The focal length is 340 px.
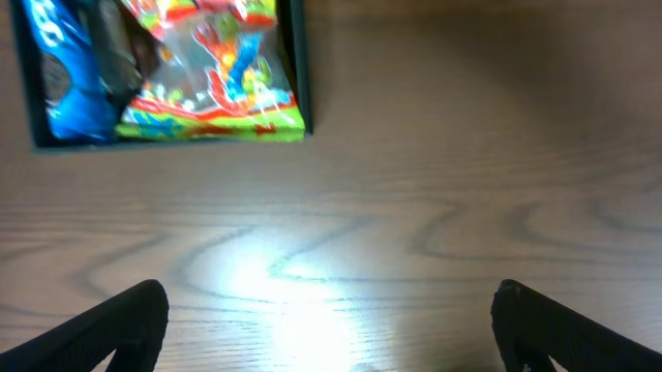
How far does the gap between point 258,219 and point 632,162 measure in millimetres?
360

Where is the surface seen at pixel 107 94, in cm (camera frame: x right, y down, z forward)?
(-16.1, -6.6, 24.2)

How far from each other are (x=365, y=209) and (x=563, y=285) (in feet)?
0.693

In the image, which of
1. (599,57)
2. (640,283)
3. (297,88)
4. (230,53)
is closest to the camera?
(230,53)

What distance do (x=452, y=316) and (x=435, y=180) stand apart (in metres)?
0.138

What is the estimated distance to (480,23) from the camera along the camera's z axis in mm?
303

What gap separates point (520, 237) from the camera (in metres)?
0.323

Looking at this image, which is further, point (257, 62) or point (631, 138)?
point (631, 138)

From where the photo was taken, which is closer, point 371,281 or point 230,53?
point 230,53

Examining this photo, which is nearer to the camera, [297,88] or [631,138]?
[297,88]

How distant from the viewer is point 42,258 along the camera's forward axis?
32.5 centimetres

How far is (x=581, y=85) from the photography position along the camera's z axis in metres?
0.308

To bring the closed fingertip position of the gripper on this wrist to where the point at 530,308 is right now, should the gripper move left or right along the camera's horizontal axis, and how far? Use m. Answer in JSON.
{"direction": "right", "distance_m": 0.049}

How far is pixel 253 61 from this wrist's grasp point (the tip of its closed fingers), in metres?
0.173

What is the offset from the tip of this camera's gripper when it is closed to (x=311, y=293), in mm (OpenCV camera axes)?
(-16, 73, 235)

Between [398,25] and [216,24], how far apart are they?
0.165 meters

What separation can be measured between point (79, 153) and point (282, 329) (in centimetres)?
25.8

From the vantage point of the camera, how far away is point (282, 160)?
316 mm

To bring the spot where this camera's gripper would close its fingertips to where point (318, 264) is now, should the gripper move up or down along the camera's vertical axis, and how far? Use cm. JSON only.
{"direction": "down", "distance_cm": 4.2}

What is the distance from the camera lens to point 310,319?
33.3 centimetres

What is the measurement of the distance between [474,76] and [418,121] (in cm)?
6.5

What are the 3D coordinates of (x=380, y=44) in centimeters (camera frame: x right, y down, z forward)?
(4.8, -12.7, 30.5)

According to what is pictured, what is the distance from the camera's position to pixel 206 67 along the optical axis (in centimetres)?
21.1

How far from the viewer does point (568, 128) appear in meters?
0.312

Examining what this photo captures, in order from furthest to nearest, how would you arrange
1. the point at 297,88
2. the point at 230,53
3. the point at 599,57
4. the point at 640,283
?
the point at 640,283 > the point at 599,57 > the point at 297,88 > the point at 230,53

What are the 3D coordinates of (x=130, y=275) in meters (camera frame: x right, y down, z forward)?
(-0.193, 0.089, 0.327)

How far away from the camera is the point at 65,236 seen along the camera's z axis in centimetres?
32.3
